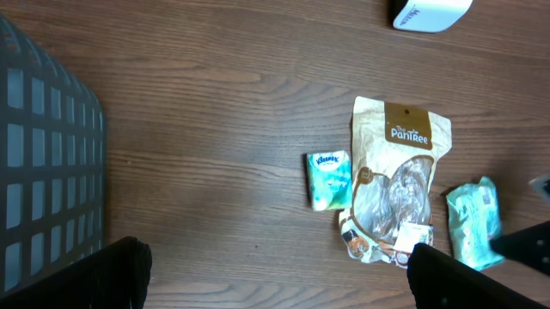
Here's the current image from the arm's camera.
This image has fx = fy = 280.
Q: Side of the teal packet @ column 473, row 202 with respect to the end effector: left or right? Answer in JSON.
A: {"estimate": "right"}
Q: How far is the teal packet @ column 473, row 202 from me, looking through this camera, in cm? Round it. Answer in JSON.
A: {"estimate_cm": 40}
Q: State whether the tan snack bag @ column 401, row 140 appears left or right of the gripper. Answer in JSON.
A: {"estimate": "right"}
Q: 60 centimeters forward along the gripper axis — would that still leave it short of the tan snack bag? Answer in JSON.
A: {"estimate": false}
